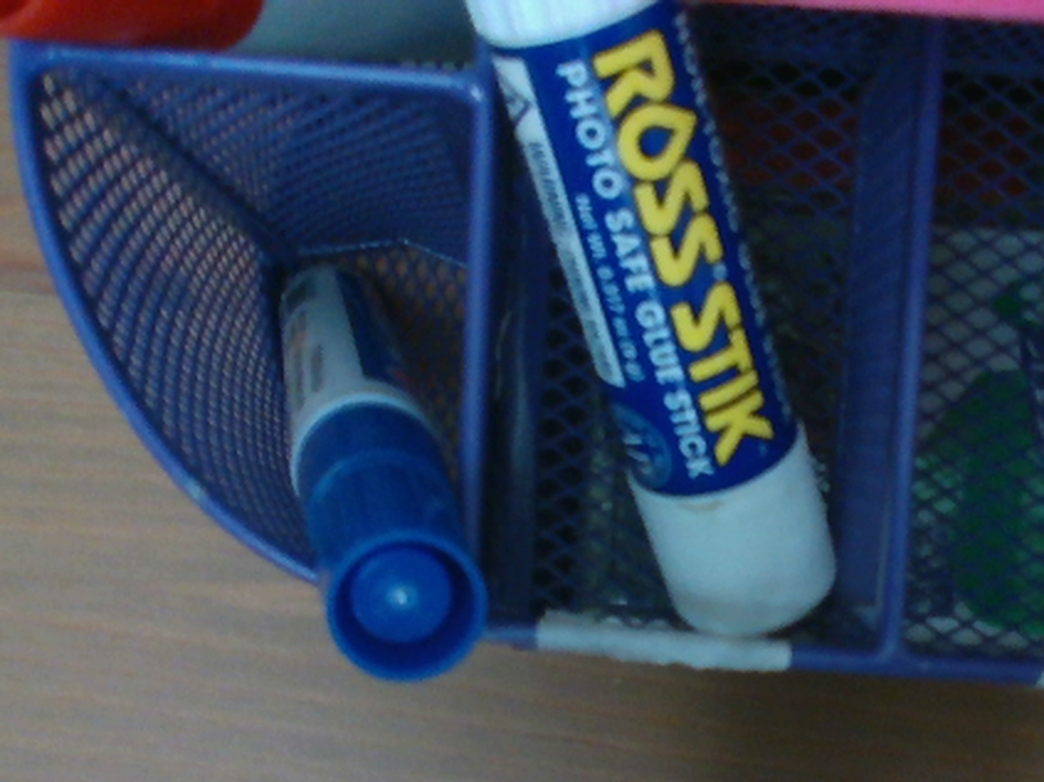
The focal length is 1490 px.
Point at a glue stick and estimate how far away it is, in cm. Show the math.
Location: (600, 75)
Edge pixels: (585, 328), (751, 271)
Apparent size = √((751 − 585)² + (328 − 271)²) = 176 px
Physical size ≈ 1.8 cm
Depth = focal length × physical size ÷ apparent size = 1490 × 1.8 ÷ 176 = 15.2 cm
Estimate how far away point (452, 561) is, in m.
0.129
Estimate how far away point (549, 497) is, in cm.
19.2
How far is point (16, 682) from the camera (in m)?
0.254
